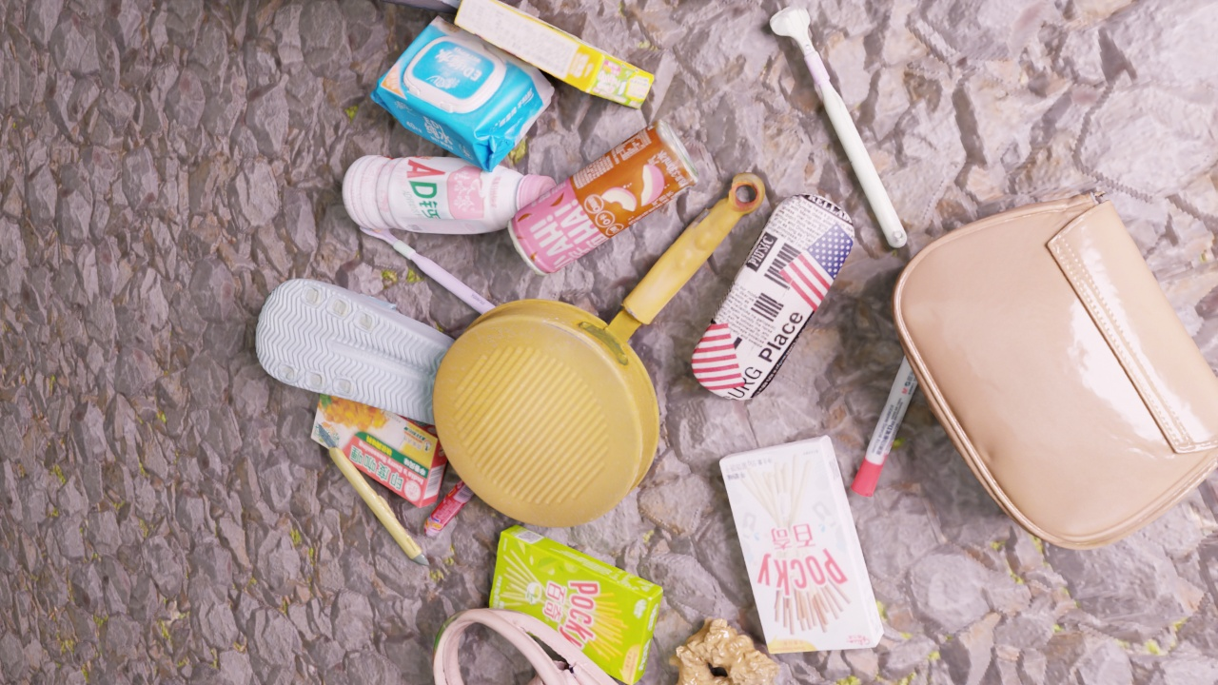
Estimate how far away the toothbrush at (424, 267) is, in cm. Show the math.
Edges: (371, 228), (488, 311)
True size across the view ≈ 13.3 cm
Size in the image = sqrt((488 - 371)^2 + (311 - 228)^2) = 143 px
Focal length ≈ 870 px
Distance from the camera = focal length * true size / size in the image = 870 * 13.3 / 143 = 80.9 cm
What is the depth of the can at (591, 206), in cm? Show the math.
Edges: (518, 252), (683, 146)
True size across the view ≈ 15.4 cm
Size in the image = sqrt((683 - 518)^2 + (252 - 146)^2) = 196 px
Distance from the camera = focal length * true size / size in the image = 870 * 15.4 / 196 = 68.4 cm
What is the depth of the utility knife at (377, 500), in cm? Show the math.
Edges: (332, 448), (425, 565)
True size across the view ≈ 14.8 cm
Size in the image = sqrt((425 - 332)^2 + (565 - 448)^2) = 149 px
Distance from the camera = focal length * true size / size in the image = 870 * 14.8 / 149 = 86.4 cm
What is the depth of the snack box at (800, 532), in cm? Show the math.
Edges: (774, 445), (829, 650)
True size across the view ≈ 16.2 cm
Size in the image = sqrt((829 - 774)^2 + (650 - 445)^2) = 212 px
Distance from the camera = focal length * true size / size in the image = 870 * 16.2 / 212 = 66.5 cm
